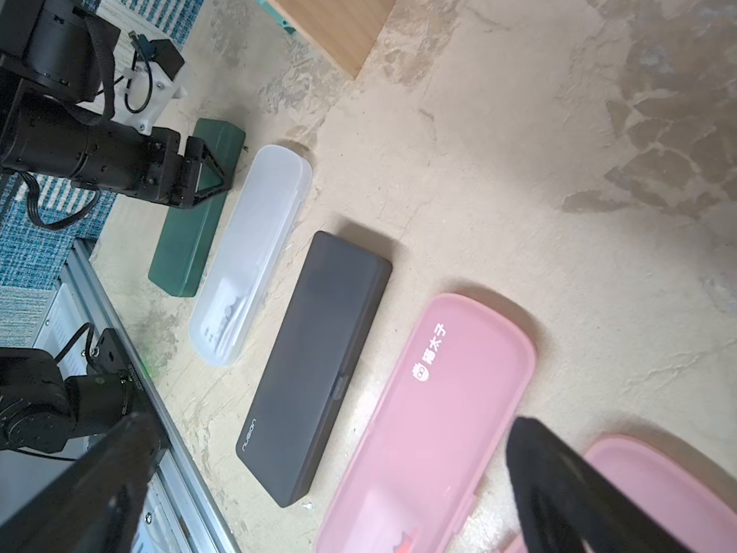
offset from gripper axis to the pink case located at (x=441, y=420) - Right by 7.1 cm, down by 12.4 cm.
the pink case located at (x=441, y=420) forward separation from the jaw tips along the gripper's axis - 10.4 cm.
